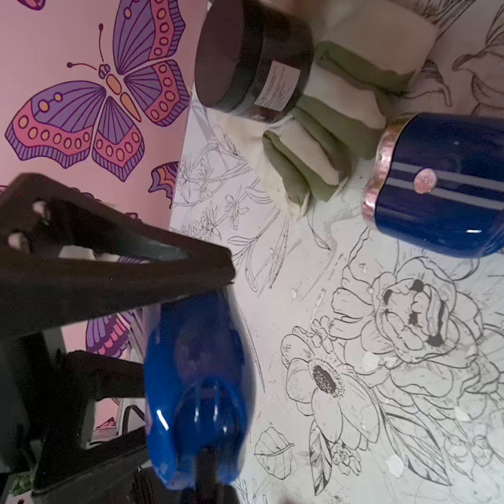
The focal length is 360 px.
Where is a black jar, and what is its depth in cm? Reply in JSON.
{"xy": [255, 50], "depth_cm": 23.7}
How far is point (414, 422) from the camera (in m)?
0.205
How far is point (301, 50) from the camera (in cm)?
25.4
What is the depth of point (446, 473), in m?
0.190
